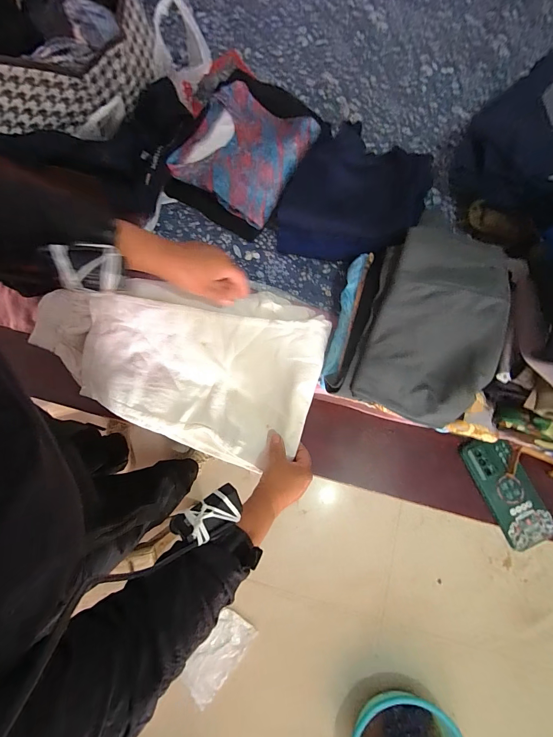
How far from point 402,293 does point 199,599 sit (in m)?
0.42

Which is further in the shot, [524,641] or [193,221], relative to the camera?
[524,641]

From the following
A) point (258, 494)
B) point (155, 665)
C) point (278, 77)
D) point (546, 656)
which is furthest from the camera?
point (546, 656)

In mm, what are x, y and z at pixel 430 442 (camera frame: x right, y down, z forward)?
(249, 120, 513)

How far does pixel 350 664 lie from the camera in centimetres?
110.3

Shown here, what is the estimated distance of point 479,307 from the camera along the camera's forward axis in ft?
1.35

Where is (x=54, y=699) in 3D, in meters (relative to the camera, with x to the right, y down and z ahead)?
(-0.128, 0.191, 0.183)

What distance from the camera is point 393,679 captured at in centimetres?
106.3

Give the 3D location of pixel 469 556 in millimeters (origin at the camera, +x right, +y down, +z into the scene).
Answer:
(671, 651, 1104)

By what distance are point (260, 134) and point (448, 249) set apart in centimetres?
38.3

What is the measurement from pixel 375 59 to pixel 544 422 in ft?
2.77

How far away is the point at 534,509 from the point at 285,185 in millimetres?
648

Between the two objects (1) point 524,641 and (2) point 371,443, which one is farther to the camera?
(1) point 524,641

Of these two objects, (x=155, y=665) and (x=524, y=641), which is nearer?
(x=155, y=665)

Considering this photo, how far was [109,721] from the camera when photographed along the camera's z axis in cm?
21.2

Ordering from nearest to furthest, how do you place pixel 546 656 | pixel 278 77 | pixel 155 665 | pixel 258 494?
pixel 155 665
pixel 258 494
pixel 278 77
pixel 546 656

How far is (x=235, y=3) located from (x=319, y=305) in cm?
81.8

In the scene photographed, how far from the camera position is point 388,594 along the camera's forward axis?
111.3 cm

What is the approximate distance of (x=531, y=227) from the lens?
53.0cm

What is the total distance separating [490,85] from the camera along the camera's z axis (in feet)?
2.31

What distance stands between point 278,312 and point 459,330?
26.3 centimetres

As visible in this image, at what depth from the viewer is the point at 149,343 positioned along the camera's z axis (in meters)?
0.52

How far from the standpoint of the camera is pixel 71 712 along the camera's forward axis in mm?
187
